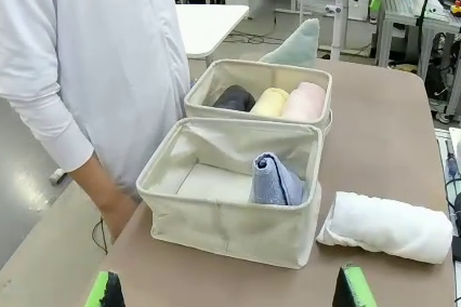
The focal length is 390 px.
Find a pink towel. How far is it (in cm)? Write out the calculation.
Pixel: (303, 106)
Opposite edges: (289, 98), (322, 106)
Apparent size = sqrt((322 - 289)^2 + (106 - 98)^2) = 34 px
Physical size: about 7.5 cm
Depth = focal length * physical size / apparent size = 390 * 7.5 / 34 = 86.0 cm
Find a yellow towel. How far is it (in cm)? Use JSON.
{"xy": [269, 104], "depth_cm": 83.2}
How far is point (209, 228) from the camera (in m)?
0.619
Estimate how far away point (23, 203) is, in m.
2.063
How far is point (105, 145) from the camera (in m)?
0.776
